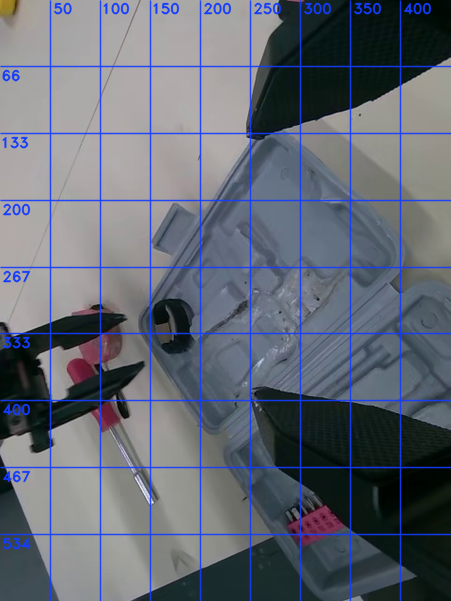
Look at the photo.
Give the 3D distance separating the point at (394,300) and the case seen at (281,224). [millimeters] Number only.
85

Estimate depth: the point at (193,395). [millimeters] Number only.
300

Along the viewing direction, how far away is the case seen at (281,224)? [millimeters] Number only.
238

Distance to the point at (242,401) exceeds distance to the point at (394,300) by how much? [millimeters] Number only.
82

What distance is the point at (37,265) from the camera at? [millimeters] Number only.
467

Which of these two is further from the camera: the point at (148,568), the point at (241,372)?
point at (148,568)

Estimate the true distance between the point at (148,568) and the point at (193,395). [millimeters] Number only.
248

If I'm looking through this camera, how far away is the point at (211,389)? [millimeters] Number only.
297

